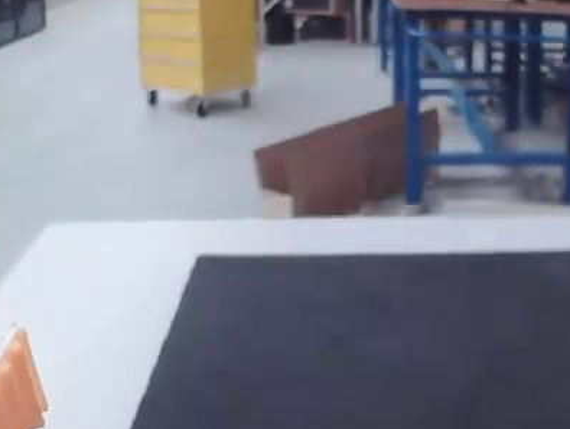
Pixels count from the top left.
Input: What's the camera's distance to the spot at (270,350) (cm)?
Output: Around 77.0cm.
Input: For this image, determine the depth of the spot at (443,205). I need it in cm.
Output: 273.1cm.
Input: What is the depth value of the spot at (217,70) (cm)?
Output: Looks like 392.2cm.
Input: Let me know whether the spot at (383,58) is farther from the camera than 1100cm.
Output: no
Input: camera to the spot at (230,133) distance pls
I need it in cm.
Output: 356.5cm.
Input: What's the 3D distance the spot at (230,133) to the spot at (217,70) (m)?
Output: approx 0.514m
